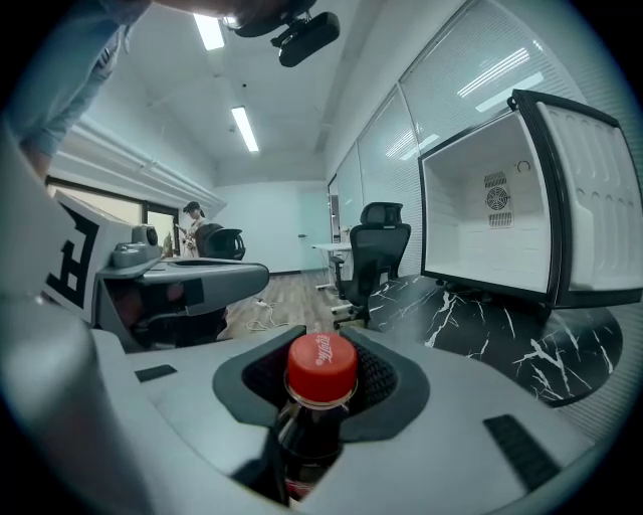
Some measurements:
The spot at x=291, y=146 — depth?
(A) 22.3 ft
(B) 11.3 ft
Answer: B
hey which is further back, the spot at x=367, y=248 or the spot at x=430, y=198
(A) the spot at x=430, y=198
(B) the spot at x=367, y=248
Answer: B
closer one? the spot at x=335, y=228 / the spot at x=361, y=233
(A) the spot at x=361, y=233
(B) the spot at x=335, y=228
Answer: A
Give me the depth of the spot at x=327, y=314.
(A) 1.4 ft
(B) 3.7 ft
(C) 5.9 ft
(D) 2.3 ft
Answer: C
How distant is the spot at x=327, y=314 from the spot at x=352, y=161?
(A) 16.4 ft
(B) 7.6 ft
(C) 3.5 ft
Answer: B
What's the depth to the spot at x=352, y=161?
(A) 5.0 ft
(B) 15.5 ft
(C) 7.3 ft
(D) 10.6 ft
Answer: C
